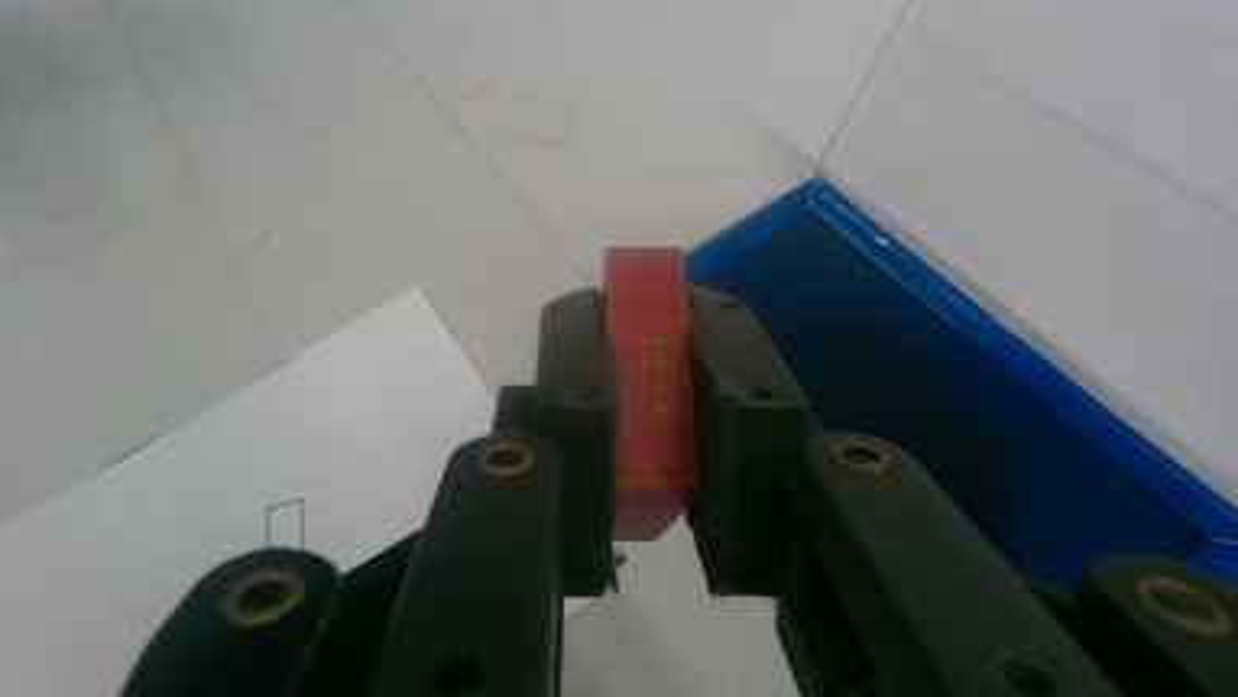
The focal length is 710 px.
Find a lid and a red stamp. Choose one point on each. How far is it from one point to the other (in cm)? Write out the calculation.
Lid: at (1074, 163), depth ≈ 22.6 cm
Red stamp: at (653, 390), depth ≈ 9.0 cm
Offset in the image plane ≈ 16.2 cm
Depth offset = 22.6 - 9.0 = 13.6 cm
Total distance = √(offset in the image plane² + depth offset²) = √(16.2² + 13.6²) = 21.2 cm
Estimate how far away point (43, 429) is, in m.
0.20
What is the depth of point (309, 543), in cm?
17.8
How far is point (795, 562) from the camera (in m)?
0.07
